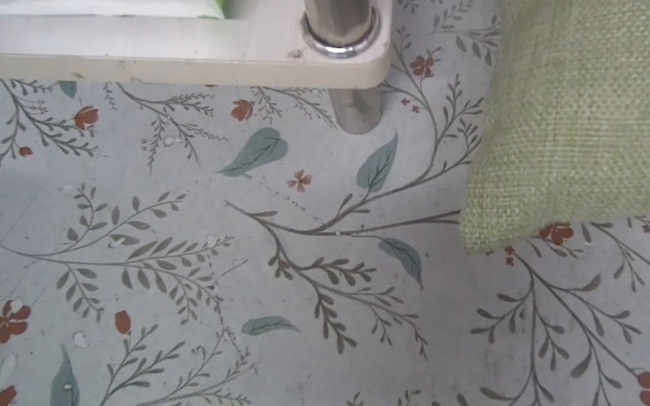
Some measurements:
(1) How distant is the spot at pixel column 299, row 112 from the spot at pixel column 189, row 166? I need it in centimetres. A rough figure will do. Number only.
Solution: 6
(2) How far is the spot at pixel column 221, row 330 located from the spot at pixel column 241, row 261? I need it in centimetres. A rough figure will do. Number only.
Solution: 3
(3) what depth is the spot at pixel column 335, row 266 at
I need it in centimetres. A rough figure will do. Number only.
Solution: 22
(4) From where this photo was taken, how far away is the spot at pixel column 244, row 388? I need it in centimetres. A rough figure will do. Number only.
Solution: 21
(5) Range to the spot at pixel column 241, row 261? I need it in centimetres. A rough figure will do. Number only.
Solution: 23
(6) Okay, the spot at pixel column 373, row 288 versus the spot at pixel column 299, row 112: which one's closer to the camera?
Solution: spot at pixel column 373, row 288
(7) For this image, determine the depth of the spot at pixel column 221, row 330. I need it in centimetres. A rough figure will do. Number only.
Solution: 22
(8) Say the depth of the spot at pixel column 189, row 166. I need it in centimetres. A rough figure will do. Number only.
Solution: 25
